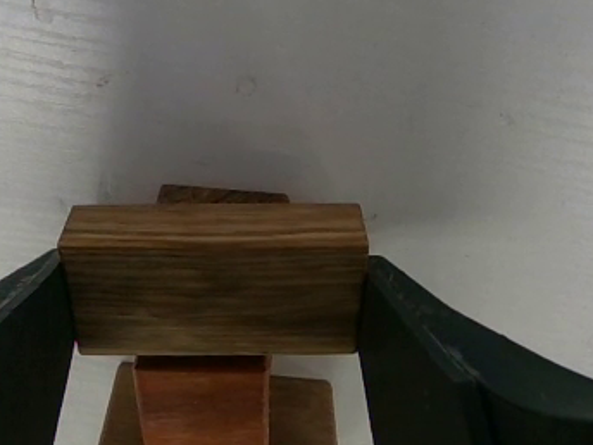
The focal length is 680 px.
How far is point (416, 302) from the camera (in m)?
0.111
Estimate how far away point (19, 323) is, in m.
0.110
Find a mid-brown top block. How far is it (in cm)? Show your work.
Location: (252, 278)
Opposite edges: (68, 279), (362, 279)
Size in pixels = 362 - 68 = 294 px
Actual size ≈ 5.7 cm
Distance = focal length · actual size / size in pixels = 680 · 5.7 / 294 = 13.2 cm
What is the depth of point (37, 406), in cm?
11.9
